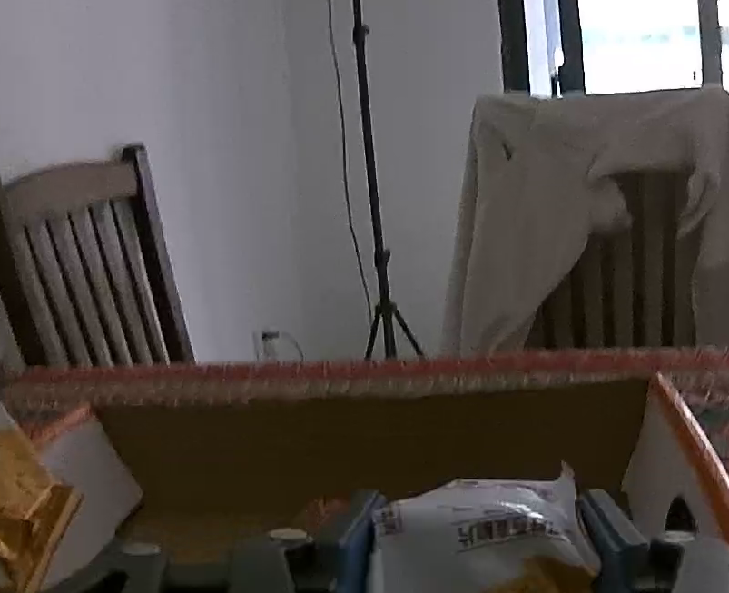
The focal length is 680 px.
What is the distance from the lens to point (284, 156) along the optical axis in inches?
71.31

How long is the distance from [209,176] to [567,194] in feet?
2.596

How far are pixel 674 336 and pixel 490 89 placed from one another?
1.004 metres

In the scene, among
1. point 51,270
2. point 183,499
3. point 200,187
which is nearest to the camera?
point 183,499

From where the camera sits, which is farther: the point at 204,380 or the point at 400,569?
the point at 204,380

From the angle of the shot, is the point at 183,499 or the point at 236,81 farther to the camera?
the point at 236,81

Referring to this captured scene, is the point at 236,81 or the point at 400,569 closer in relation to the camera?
the point at 400,569

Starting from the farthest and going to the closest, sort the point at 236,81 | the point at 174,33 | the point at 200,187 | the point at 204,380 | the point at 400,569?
1. the point at 236,81
2. the point at 200,187
3. the point at 174,33
4. the point at 204,380
5. the point at 400,569

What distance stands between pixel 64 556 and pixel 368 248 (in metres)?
1.534

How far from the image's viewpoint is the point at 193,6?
53.55 inches

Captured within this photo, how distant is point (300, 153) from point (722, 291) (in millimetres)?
1261

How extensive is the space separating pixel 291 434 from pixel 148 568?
10.91 inches

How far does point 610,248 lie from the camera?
1.027 m

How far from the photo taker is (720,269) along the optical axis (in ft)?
3.082

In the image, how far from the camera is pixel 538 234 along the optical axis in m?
1.048

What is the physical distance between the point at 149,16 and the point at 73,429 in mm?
1082

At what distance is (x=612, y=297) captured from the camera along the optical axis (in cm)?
104.5

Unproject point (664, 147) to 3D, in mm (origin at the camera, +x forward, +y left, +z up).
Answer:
(954, -454, 238)

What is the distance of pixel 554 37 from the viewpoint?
5.742ft

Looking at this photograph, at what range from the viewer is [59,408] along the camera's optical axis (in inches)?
22.85

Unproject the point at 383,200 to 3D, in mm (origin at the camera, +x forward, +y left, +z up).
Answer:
(1848, -49, 264)

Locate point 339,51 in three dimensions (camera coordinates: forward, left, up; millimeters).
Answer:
(1781, 87, 673)

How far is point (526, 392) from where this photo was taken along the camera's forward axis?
32.5 cm
